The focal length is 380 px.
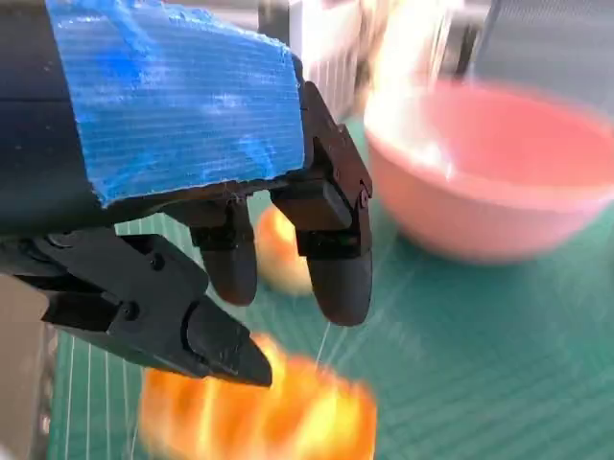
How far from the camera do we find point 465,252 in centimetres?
27.1

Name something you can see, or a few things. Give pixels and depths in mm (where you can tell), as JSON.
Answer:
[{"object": "bun", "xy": [283, 253], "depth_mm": 259}, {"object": "long bread", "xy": [260, 413]}, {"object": "bowl", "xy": [489, 183]}]

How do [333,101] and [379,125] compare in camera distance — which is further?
[333,101]

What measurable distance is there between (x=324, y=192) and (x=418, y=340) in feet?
0.592

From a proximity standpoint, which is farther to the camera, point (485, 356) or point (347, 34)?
point (347, 34)

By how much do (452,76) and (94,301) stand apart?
4.484 ft

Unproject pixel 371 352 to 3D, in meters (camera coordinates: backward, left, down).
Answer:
(-0.240, -0.042, 0.077)

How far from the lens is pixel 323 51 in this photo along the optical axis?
1750 mm

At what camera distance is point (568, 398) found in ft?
0.725

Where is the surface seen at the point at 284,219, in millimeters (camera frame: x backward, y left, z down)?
(-271, 15, -9)

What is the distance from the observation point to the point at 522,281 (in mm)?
294

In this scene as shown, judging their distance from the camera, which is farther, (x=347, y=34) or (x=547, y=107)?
(x=347, y=34)

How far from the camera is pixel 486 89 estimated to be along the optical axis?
36.4cm

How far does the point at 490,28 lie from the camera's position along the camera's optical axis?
961mm

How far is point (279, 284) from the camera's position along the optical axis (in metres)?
0.274

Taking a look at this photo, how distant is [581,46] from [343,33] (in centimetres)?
124.5

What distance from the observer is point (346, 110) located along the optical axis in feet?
7.586

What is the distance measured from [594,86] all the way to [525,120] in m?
0.857
